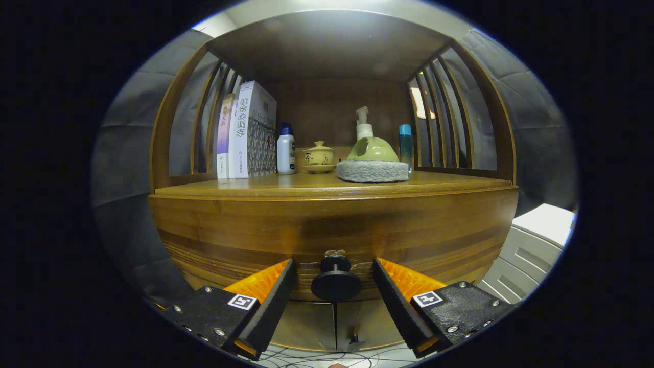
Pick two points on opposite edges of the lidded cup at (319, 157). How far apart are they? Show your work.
Physical span ≈ 7.1 cm
Edges: (303, 157), (334, 157)
Span in the image = 334 − 303 = 31 px
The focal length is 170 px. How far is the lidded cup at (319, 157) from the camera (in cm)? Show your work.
Depth = focal length × physical span ÷ span in the image = 170 × 7.1 ÷ 31 = 38.9 cm
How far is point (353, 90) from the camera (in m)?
0.458
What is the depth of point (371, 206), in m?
0.132
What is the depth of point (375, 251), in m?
0.140
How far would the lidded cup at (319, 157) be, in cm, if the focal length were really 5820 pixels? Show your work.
Depth = focal length × physical span ÷ span in the image = 5820 × 7.1 ÷ 31 = 1333.0 cm
